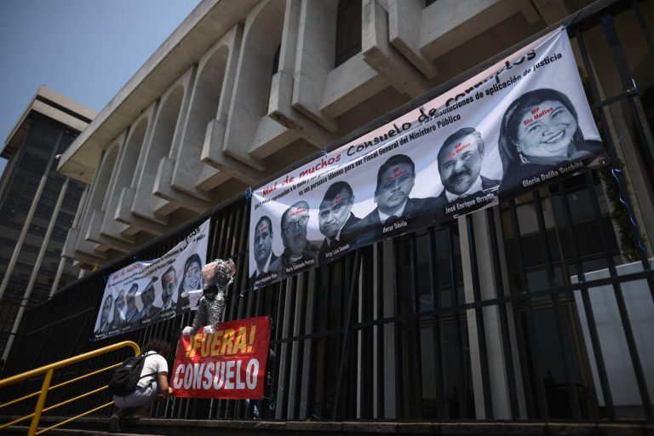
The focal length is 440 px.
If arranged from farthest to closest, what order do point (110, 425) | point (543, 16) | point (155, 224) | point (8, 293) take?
point (8, 293) → point (155, 224) → point (543, 16) → point (110, 425)

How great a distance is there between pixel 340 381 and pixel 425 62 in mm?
6244

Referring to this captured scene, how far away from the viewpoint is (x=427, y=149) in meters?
4.32

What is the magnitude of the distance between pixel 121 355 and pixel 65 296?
192 inches

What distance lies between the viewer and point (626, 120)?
7355 millimetres

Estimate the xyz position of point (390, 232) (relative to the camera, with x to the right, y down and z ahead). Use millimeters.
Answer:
(616, 136, 4320)

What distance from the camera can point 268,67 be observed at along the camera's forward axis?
42.0ft

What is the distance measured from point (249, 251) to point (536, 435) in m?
4.21

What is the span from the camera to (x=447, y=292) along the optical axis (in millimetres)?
9930

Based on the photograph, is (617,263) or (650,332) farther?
(617,263)

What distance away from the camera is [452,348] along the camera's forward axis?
30.0 ft

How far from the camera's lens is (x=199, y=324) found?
5996 millimetres

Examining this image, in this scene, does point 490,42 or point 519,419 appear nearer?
point 519,419

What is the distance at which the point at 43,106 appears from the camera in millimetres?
40656

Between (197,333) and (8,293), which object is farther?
(8,293)

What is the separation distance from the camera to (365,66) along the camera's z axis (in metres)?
9.16

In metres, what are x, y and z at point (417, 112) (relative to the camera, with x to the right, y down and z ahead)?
(0.93, -1.08, 4.56)

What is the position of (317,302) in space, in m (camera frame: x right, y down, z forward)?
(-0.11, 0.95, 4.98)

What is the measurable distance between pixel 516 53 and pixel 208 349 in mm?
4918

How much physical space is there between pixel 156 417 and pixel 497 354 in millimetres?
4912

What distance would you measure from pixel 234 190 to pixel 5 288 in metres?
35.5

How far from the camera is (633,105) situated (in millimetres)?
3184

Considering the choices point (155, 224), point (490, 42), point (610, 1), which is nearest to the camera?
point (610, 1)
